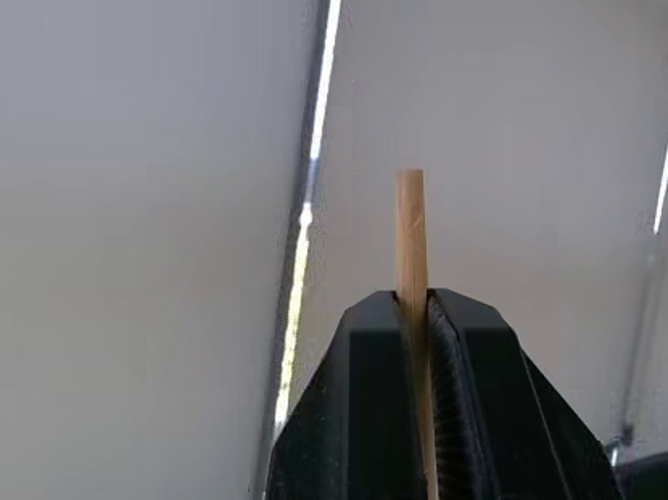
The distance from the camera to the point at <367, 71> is 32 inches.
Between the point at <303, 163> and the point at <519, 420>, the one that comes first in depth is the point at <519, 420>.
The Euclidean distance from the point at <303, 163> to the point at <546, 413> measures 29 inches.
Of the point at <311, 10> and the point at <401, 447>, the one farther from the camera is the point at <311, 10>.
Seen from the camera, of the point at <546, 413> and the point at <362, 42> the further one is the point at <362, 42>.
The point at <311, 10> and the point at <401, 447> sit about 30 inches from each other.
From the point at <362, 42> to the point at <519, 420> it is 32 inches.
